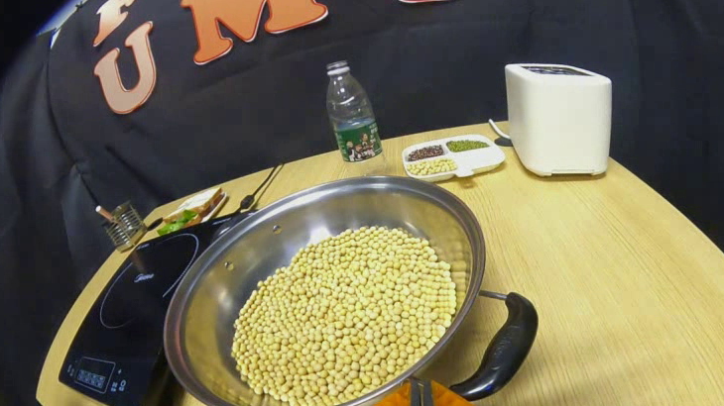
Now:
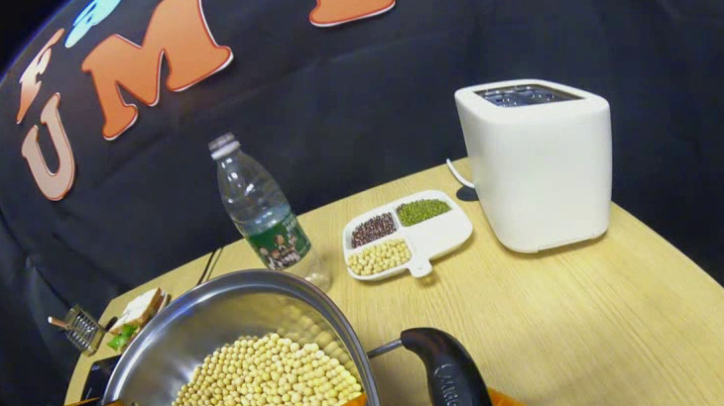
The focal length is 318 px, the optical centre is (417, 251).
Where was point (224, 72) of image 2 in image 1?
[318, 24]
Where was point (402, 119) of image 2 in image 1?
[458, 83]
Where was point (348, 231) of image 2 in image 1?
[406, 153]
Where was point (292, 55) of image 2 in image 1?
[375, 20]
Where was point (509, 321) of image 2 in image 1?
[525, 210]
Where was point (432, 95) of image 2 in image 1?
[485, 69]
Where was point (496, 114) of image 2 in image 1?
[534, 77]
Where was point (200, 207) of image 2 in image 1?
[267, 130]
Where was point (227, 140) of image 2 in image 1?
[341, 64]
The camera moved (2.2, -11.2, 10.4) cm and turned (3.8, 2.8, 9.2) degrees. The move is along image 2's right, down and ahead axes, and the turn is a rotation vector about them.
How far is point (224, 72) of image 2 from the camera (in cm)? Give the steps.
Same point in image 1: (318, 24)
Lens distortion: too large to triangulate
Estimated depth ≈ 40.2 cm
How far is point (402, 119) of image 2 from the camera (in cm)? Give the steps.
Same point in image 1: (458, 83)
Lens distortion: too large to triangulate
Estimated depth ≈ 53.3 cm
